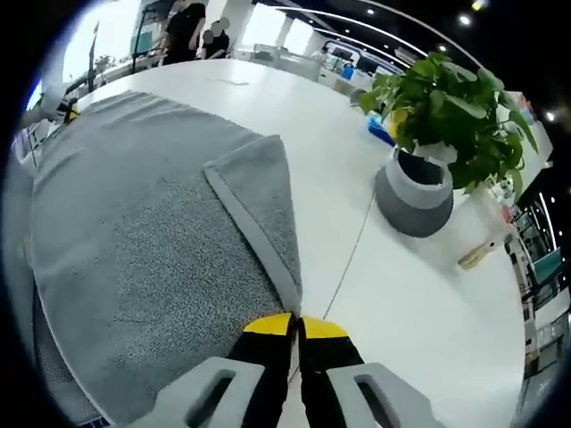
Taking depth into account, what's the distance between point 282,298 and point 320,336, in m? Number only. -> 0.041
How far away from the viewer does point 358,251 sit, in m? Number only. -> 0.174
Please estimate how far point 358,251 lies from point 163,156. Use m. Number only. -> 0.215
